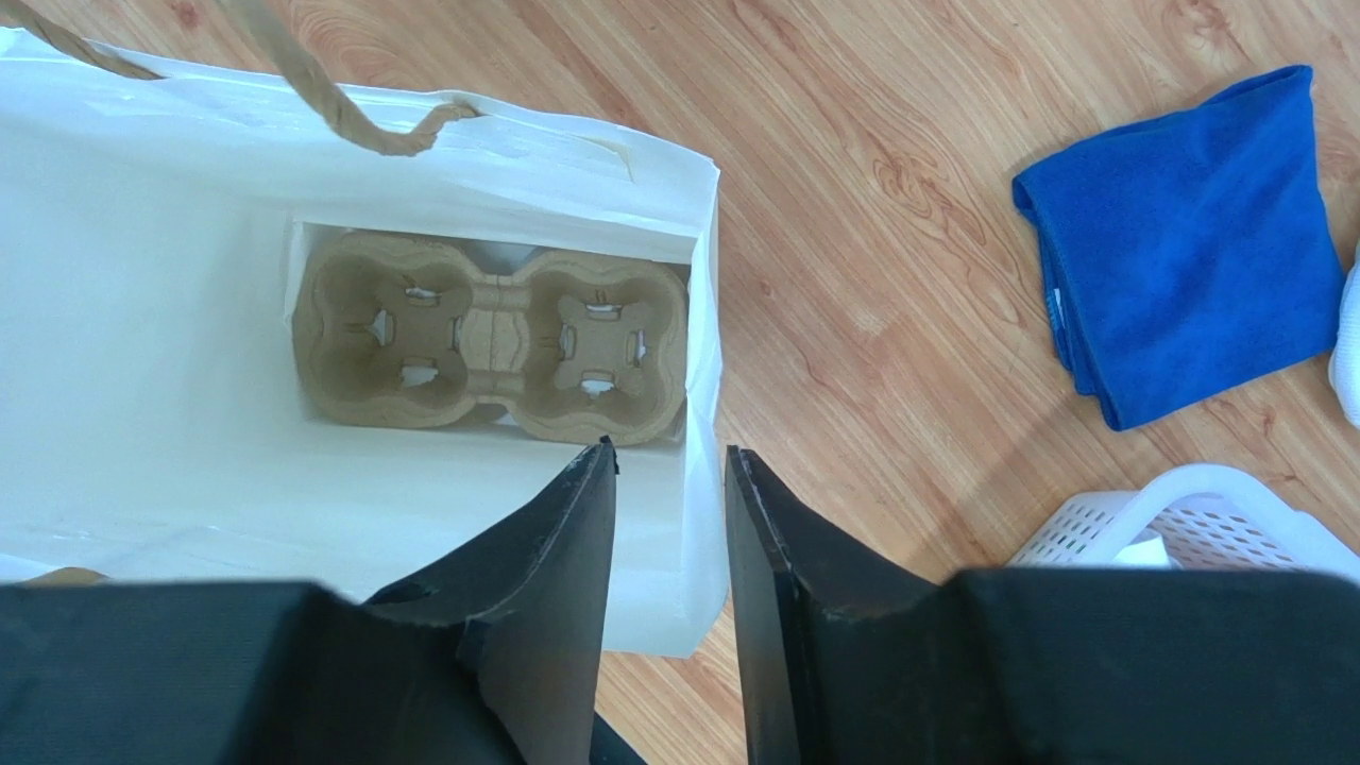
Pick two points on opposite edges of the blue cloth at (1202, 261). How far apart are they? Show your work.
Physical size ≈ 16.2 cm
Opposite edges: (1150, 119), (1247, 381)
Size in pixels = √((1247 − 1150)² + (381 − 119)²) = 279 px
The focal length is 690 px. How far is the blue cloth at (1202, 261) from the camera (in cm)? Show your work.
Depth = focal length × physical size / size in pixels = 690 × 16.2 / 279 = 40.1 cm
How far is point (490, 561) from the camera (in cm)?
8.3
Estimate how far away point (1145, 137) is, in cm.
37.0
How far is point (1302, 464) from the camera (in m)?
0.425
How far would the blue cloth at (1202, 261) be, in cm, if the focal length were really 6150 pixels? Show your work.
Depth = focal length × physical size / size in pixels = 6150 × 16.2 / 279 = 357.1 cm
